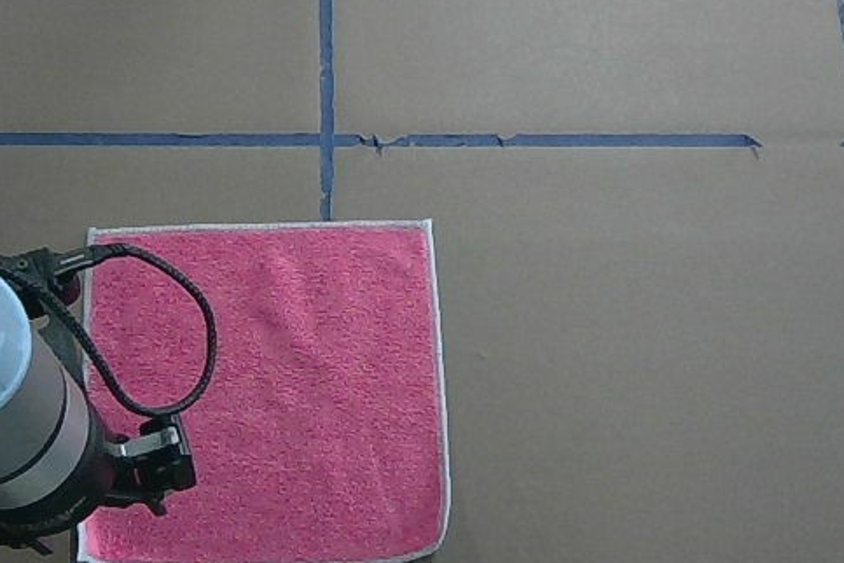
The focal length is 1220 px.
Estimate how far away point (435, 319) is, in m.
0.85
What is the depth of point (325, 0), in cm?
93.9
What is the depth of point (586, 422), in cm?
82.5
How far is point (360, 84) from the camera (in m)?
0.92
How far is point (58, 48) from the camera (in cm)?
92.7
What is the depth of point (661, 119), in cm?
90.3
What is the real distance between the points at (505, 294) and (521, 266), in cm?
2.4
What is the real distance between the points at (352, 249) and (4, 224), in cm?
24.8
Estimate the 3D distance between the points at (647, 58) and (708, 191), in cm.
11.7
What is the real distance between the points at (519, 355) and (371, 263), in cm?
12.2
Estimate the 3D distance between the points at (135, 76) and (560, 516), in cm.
44.7
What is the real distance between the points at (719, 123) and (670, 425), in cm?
23.7
